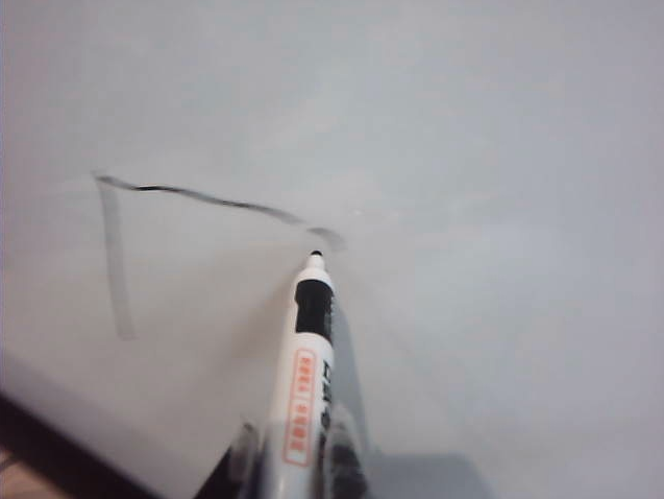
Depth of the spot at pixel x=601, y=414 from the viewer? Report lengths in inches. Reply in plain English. The spot at pixel x=601, y=414 appears at a camera distance of 6.3 in.
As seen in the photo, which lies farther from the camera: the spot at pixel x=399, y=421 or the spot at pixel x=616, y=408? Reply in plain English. Seen from the camera, of the spot at pixel x=399, y=421 and the spot at pixel x=616, y=408 the further one is the spot at pixel x=399, y=421.
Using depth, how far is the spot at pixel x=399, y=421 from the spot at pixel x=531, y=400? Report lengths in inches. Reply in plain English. The segment joining the spot at pixel x=399, y=421 and the spot at pixel x=531, y=400 has a length of 2.3 in.
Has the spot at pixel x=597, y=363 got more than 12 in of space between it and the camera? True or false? false
